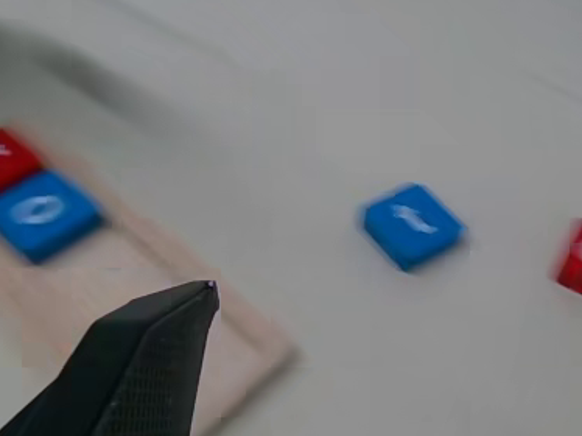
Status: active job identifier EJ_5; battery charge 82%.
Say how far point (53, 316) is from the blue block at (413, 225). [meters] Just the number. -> 0.131
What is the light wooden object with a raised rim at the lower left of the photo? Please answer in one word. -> Tray
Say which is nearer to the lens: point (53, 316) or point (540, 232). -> point (53, 316)
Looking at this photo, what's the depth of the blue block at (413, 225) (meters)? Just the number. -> 0.236
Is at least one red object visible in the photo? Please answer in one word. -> Yes
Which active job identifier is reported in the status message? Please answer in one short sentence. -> The active job identifier is EJ_5.
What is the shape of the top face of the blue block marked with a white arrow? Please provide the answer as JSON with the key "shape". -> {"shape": "square"}
